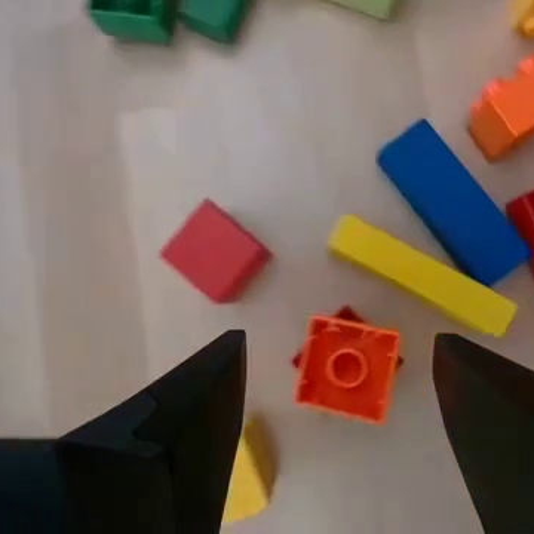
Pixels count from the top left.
If this photo were flipped horizontally, which side would the blue bar at pixel [450, 199] be on, right or left?
left
Someone behind the camera is looking at the red cube at pixel [214, 248]. Which way should they turn their head to see the yellow bar at pixel [420, 275], left or right?
right
Where would you grab the yellow bar at pixel [420, 275], its right or left side, to pull it out toward the nearest side edge of the image?
right
If the picture were gradually cropped from its right side, which of the small orange brick at pixel [347, 368] or the red cube at pixel [214, 248] would survive longer?
the red cube
If the small orange brick at pixel [347, 368] got shoved toward the blue bar at pixel [450, 199], would it move to the right from the camera's view?
yes
